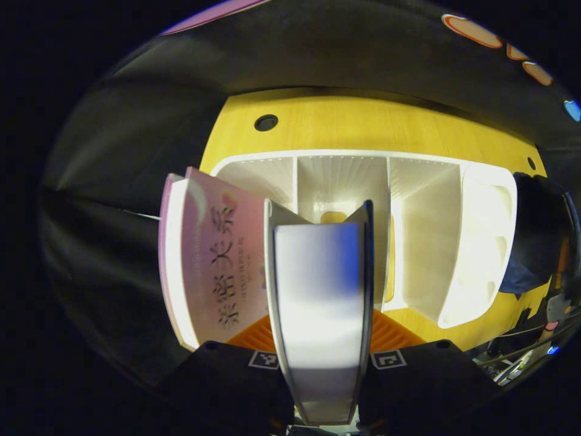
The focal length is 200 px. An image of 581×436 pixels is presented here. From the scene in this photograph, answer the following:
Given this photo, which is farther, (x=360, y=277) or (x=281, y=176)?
(x=281, y=176)

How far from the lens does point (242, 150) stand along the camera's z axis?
1.232 ft

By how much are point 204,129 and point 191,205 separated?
1.480 feet

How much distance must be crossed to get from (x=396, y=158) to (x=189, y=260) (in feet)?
0.637

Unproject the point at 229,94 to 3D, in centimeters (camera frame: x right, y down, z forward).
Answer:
(-17.5, -35.3, 38.7)

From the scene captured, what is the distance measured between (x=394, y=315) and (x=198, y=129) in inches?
26.24

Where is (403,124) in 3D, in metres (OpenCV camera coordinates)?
(0.237, -0.241, 0.329)

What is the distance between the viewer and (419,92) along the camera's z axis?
0.262m

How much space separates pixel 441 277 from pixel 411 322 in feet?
0.636

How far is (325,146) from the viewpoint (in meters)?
0.349

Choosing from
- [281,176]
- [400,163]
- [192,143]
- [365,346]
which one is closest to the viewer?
[365,346]

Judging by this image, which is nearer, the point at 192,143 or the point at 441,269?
the point at 441,269

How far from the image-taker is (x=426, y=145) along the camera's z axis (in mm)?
314

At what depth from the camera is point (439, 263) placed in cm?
17.8

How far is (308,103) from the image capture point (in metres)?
0.372

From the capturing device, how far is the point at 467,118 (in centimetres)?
29.1

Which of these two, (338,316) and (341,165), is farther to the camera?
(341,165)

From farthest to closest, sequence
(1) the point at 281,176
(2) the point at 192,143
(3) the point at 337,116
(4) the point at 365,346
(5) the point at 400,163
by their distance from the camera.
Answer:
(2) the point at 192,143, (3) the point at 337,116, (1) the point at 281,176, (5) the point at 400,163, (4) the point at 365,346

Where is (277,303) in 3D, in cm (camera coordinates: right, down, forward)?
(-0.6, 3.8, 6.9)

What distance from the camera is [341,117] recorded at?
35.4 cm

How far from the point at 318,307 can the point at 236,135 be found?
42.2 centimetres

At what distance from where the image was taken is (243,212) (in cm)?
17.1
